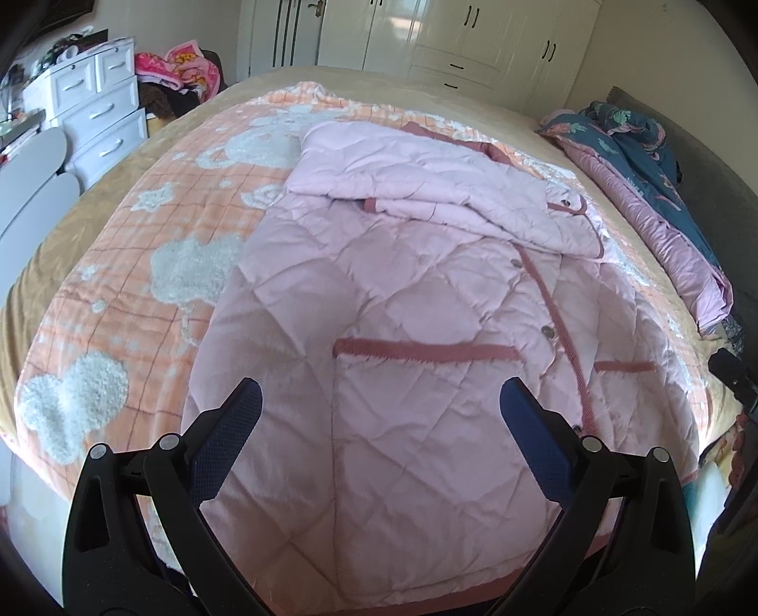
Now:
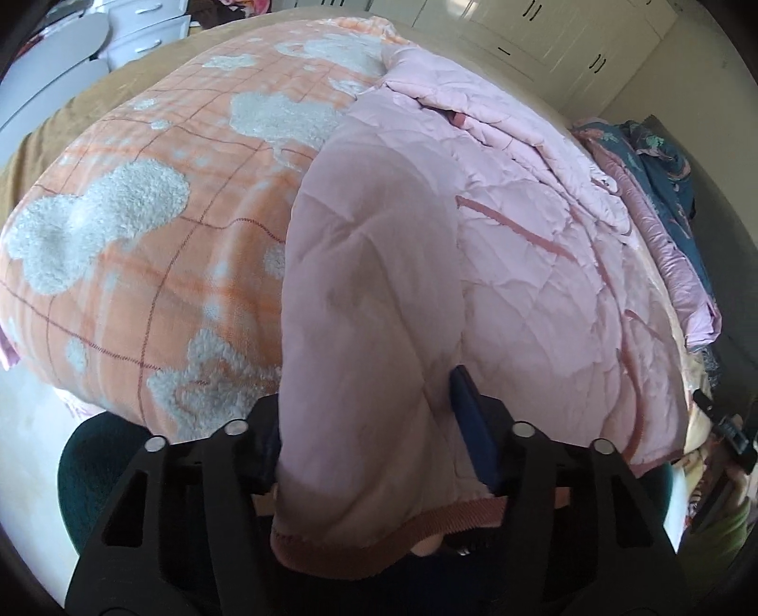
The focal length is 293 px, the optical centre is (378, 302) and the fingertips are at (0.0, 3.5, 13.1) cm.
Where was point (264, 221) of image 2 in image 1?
[175, 410]
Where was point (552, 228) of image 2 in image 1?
[481, 312]
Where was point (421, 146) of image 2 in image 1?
[296, 292]
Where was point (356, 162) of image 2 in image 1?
[221, 354]
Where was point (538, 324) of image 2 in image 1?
[425, 466]
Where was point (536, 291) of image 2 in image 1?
[426, 429]
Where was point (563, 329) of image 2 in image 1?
[463, 458]
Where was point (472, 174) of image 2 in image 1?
[369, 290]
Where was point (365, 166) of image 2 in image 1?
[227, 358]
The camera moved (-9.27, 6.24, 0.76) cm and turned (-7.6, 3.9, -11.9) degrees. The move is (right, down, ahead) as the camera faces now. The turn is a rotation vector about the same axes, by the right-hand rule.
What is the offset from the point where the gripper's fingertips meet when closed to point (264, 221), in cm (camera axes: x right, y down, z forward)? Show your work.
Match in image 1: (175, 410)
Lens distortion: too large to triangulate
Depth by eye ≈ 14.0 cm
Right of the camera ≈ -6.0 cm
Down from the camera ≈ -4.2 cm
Offset = (right, down, depth) - fingertips = (-6.0, -4.2, 14.0) - (0.0, 3.5, 13.1) = (-6.0, -7.7, 0.9) cm
Between the fingers? no
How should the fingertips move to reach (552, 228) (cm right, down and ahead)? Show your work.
Match in image 1: (481, 312)
Lens distortion: too large to triangulate
Depth by eye ≈ 22.8 cm
Right of the camera ≈ 15.9 cm
Down from the camera ≈ -6.7 cm
Offset = (right, down, depth) - fingertips = (15.9, -6.7, 22.8) - (0.0, 3.5, 13.1) = (15.9, -10.2, 9.7) cm
Between the fingers? no
